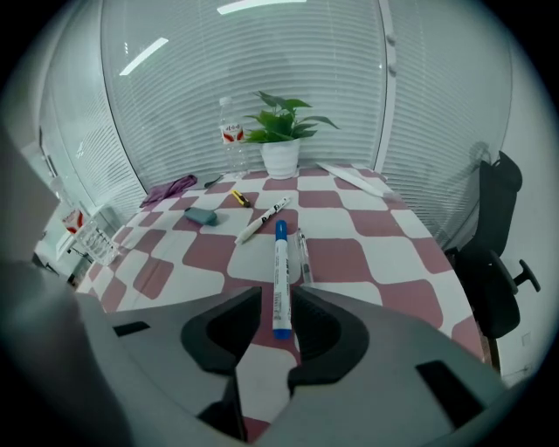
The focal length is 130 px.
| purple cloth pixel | (170, 187) |
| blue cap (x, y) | (280, 230) |
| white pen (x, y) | (261, 220) |
